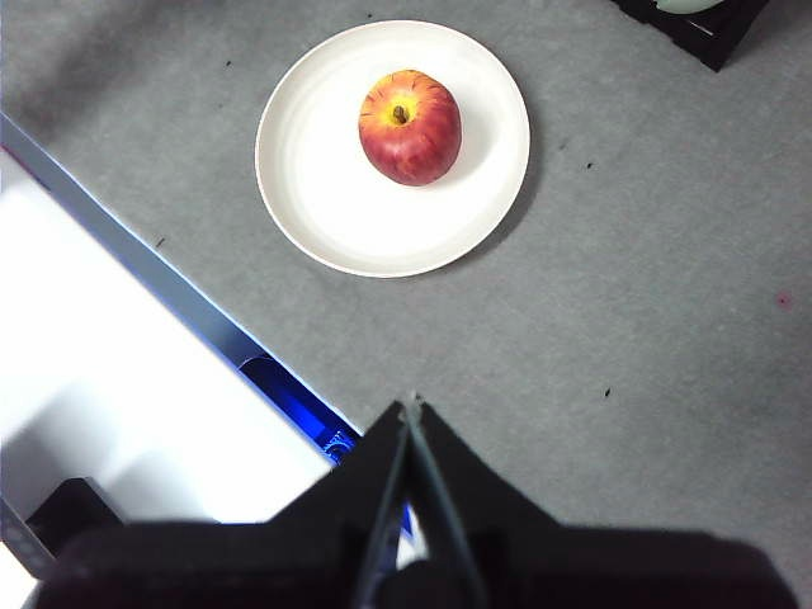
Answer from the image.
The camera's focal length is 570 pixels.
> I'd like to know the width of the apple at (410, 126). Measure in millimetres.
72 mm or so.
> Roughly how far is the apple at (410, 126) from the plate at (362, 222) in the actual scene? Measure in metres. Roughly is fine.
About 0.08 m apart.
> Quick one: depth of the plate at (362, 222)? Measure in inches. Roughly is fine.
I'd estimate 17 in.
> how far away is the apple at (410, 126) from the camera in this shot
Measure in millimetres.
Roughly 373 mm from the viewpoint.
